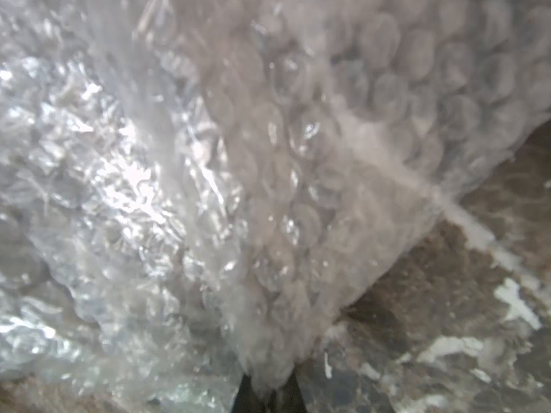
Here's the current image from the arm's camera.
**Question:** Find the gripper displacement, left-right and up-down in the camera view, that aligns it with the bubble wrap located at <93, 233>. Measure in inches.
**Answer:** Left by 2 inches and up by 2 inches

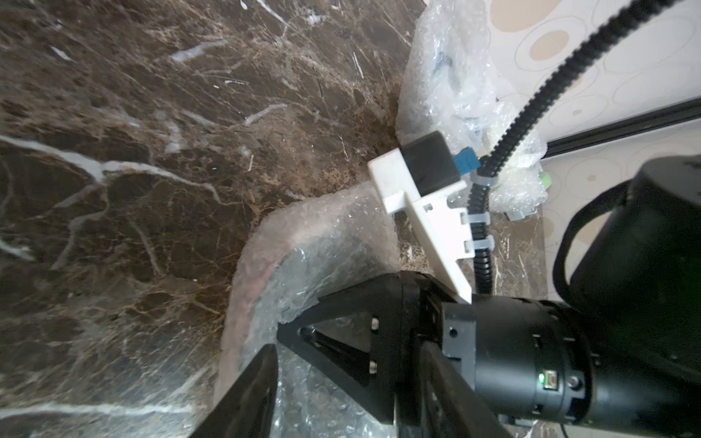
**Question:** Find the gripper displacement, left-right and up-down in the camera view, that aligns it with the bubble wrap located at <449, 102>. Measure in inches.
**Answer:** Right by 4 inches and up by 3 inches

